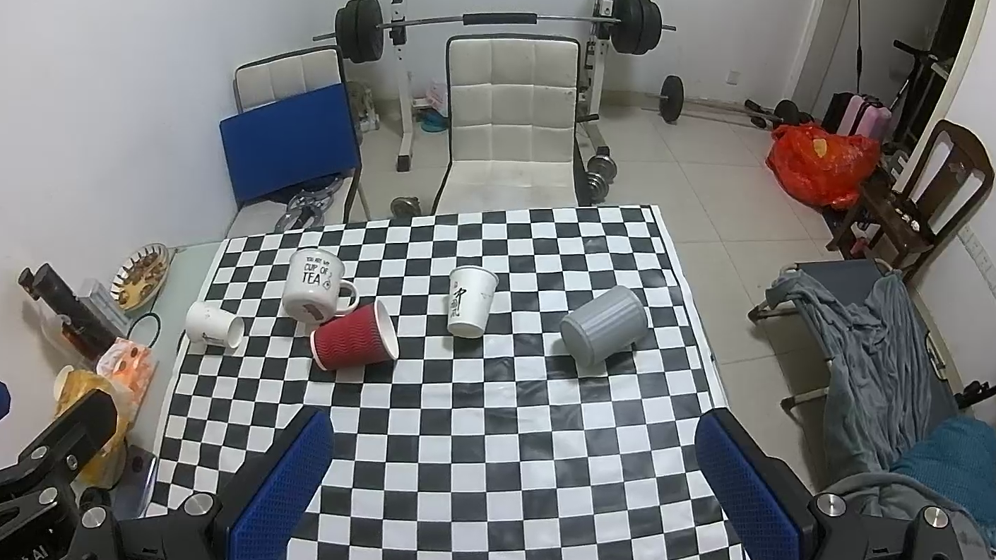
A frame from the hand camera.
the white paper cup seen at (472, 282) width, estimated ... 61 millimeters
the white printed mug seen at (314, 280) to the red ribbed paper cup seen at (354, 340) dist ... 127 millimeters
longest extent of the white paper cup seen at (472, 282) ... 107 millimeters
